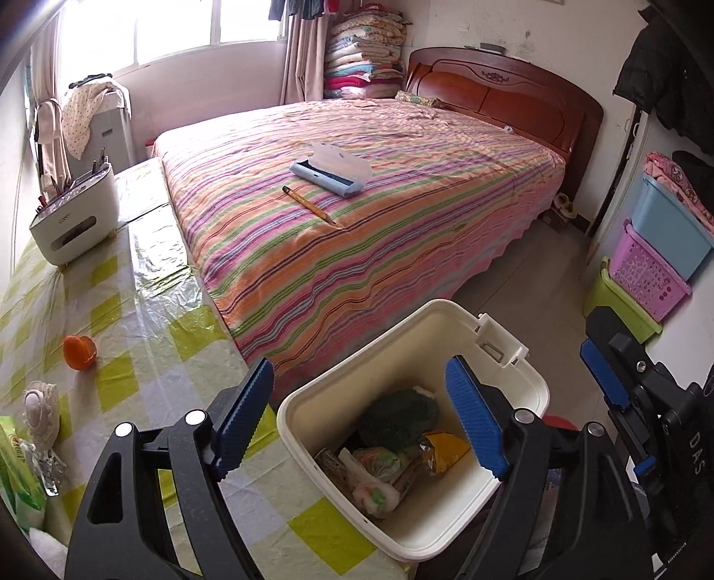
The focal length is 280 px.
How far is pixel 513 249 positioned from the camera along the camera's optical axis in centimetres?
122.2

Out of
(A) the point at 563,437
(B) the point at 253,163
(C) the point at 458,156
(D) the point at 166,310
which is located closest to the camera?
(A) the point at 563,437

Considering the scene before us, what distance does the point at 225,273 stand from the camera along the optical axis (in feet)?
1.070

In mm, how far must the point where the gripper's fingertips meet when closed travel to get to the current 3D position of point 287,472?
113

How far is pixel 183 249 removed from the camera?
0.332 meters

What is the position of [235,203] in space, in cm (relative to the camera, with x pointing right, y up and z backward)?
(-20.7, 15.0, -41.2)

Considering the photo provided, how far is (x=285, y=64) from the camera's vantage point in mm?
1969

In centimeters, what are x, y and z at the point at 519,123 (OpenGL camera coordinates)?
(112.5, 118.1, -140.9)

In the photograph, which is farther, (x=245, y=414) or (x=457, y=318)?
(x=457, y=318)

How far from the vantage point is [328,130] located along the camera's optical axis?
78.7 centimetres

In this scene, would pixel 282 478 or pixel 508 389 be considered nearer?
pixel 282 478

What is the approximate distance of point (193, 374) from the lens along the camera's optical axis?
209mm

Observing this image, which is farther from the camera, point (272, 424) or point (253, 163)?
point (253, 163)

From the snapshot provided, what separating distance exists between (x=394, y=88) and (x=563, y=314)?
2366 mm

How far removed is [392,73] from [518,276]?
2186 millimetres

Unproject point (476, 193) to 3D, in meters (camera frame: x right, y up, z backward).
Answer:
(0.291, 0.244, -0.603)

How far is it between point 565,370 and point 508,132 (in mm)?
1496

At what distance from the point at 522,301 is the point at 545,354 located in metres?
0.251

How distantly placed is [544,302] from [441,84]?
6.220 feet

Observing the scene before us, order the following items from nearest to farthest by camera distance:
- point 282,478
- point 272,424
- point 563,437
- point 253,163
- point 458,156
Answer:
point 563,437 → point 282,478 → point 272,424 → point 253,163 → point 458,156

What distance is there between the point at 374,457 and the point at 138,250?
0.456 m

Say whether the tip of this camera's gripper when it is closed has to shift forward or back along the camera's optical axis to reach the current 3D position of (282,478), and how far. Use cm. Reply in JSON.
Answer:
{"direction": "forward", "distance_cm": 2.9}

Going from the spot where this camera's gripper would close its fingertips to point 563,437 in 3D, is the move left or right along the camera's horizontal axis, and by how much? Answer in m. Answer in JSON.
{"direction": "right", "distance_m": 0.066}

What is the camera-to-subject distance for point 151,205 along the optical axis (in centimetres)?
42.8

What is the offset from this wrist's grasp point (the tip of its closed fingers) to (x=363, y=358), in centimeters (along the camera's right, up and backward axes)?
(0.5, -2.2, -10.5)

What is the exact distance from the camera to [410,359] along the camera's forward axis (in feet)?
1.007

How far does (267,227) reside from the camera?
0.362 meters
